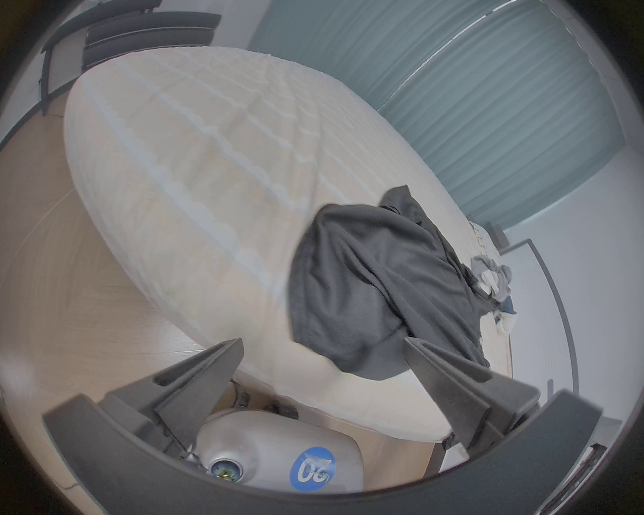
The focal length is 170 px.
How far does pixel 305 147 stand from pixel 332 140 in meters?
0.097

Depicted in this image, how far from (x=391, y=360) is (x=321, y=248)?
13.2 cm

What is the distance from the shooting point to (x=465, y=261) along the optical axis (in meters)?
0.519

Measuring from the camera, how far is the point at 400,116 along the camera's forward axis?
1149 mm

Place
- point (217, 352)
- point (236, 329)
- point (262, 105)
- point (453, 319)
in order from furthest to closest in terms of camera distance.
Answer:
point (453, 319)
point (262, 105)
point (236, 329)
point (217, 352)

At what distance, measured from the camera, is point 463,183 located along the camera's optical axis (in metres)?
1.246

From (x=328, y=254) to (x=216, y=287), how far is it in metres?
0.094

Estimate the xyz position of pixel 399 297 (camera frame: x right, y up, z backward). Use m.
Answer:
(0.083, -0.043, -0.174)

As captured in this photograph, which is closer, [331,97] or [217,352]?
[217,352]

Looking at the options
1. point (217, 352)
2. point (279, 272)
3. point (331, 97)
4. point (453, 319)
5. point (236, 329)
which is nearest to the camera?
point (217, 352)

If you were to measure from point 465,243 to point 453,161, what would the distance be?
41.77 inches

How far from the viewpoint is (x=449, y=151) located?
1.143 meters

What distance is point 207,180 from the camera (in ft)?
0.428

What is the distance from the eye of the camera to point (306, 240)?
156 millimetres

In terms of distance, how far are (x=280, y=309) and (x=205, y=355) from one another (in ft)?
0.217

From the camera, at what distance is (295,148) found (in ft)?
0.702

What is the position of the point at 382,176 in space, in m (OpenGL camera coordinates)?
(0.132, 0.174, -0.344)

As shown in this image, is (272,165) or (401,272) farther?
(401,272)

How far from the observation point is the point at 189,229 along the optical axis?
0.112 m

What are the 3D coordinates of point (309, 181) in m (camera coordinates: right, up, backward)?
(-0.014, 0.090, -0.196)

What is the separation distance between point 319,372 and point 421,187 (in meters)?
0.640

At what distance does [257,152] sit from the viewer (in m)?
0.176

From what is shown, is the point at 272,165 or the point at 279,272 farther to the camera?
the point at 272,165
